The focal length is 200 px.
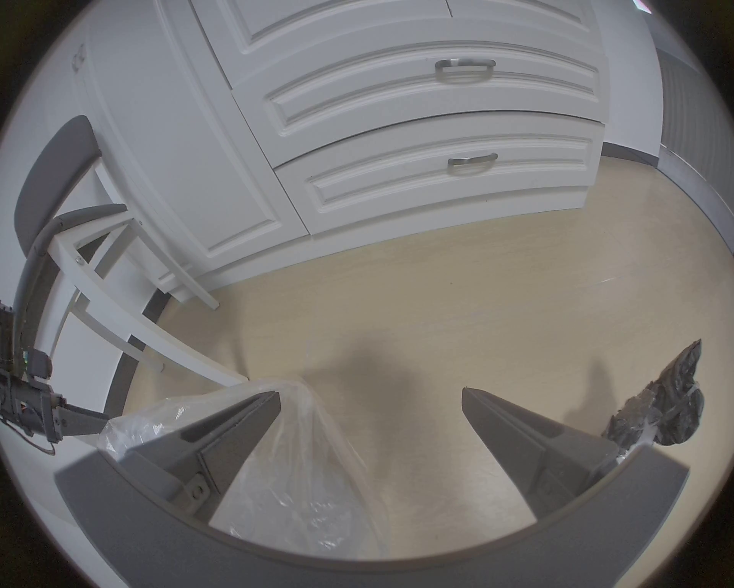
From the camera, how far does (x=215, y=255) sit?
0.511 meters

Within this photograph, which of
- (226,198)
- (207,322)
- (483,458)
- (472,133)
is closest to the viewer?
(483,458)

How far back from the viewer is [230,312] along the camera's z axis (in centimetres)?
53.3

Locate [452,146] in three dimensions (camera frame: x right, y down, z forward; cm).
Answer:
(16.7, -28.8, 31.3)

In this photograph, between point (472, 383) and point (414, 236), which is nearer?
point (472, 383)

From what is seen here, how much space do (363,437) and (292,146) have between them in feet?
1.687

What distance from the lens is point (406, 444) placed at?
22.9 centimetres

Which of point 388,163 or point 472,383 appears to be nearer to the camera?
point 472,383

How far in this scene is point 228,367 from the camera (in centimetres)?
39.9

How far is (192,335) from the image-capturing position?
53.0cm

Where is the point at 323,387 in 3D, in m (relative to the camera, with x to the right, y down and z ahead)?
(-0.076, 0.159, 0.317)

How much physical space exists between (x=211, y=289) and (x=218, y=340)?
304mm

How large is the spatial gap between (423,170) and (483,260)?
0.224m

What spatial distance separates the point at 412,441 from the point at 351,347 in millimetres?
183

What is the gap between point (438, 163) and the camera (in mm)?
344

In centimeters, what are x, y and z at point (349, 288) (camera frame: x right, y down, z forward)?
(-3.9, -1.5, 44.3)

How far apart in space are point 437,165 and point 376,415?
46.6 centimetres

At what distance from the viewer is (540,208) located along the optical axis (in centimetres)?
40.1

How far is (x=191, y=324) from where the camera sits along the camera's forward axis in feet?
1.875

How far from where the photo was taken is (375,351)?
0.332m

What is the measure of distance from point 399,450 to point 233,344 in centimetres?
45.2

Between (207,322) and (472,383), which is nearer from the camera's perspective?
(472,383)

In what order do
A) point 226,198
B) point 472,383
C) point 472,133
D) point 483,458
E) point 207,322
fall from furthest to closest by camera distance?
point 207,322, point 226,198, point 472,133, point 472,383, point 483,458
